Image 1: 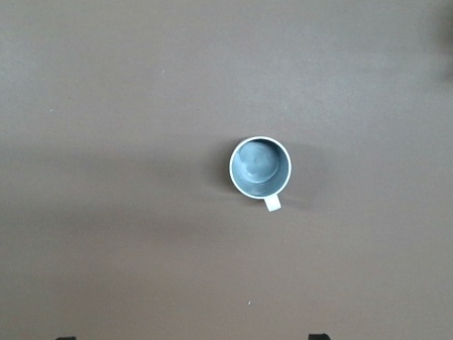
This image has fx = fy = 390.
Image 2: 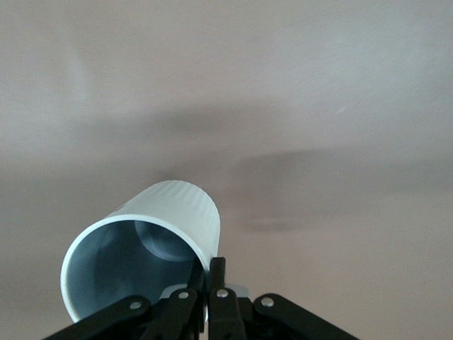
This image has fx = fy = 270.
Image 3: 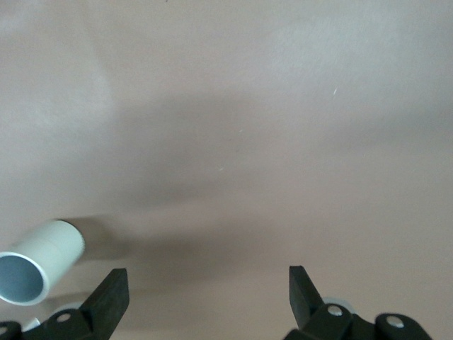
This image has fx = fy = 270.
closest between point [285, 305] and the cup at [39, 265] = cup at [39, 265]
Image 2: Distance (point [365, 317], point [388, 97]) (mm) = 276
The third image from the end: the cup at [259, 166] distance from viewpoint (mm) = 610
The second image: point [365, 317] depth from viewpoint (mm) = 352
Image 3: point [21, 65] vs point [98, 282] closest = point [21, 65]
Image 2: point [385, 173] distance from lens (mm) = 300
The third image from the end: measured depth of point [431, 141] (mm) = 601
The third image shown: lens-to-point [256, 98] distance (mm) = 359
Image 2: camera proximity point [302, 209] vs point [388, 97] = point [388, 97]
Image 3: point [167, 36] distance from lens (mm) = 342
